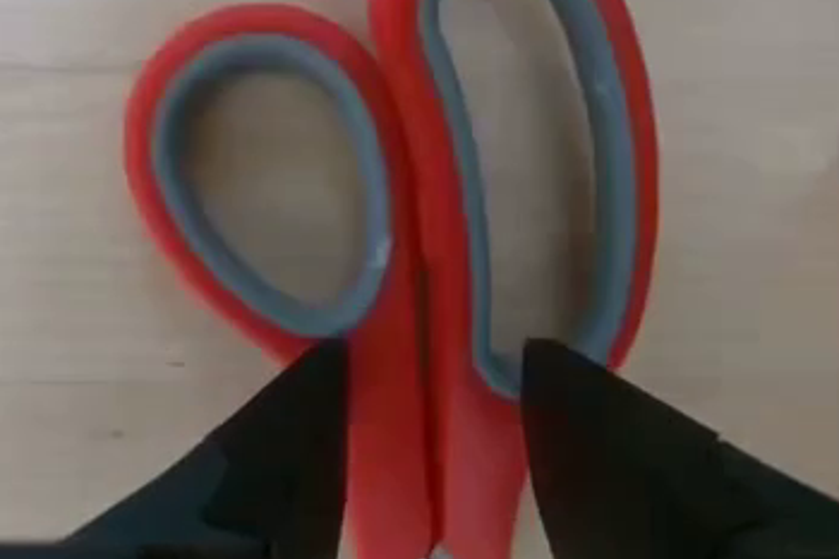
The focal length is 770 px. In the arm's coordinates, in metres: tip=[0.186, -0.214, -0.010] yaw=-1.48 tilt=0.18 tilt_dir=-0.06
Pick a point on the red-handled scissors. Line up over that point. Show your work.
Red-handled scissors: at (425, 243)
Going straight down, the gripper lands at: (444, 371)
Offset right in the picture ~ -0.004 m
Offset up in the picture ~ 0.020 m
Picture right, in the arm's axes = (cos(yaw), sin(yaw)) = (cos(-1.48), sin(-1.48)) = (0.091, -0.996)
Picture up, in the arm's axes = (-sin(yaw), cos(yaw)) = (0.996, 0.091)
Move = offset right * picture right + offset up * picture up = -0.004 * (0.091, -0.996) + 0.020 * (0.996, 0.091) = (0.020, 0.006) m
Target = tip + move = (0.186, -0.214) + (0.020, 0.006) = (0.206, -0.208) m
Distance to move = sqrt(0.020**2 + 0.006**2) = 0.021 m
Lined up already (within 0.02 m)? 0.021 >= 0.02, so no
